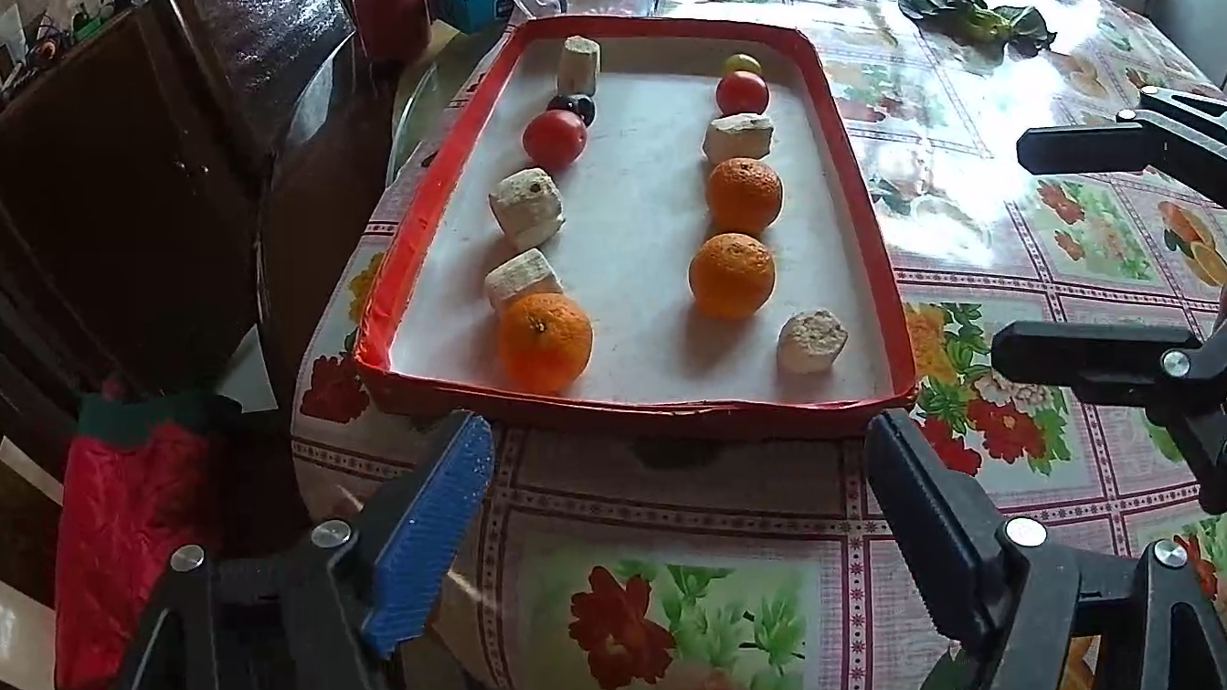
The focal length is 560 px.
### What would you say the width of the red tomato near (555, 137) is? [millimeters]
34 mm.

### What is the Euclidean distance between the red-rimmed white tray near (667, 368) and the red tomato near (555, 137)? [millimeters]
139 mm.

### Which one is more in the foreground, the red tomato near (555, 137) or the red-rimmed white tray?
The red-rimmed white tray.

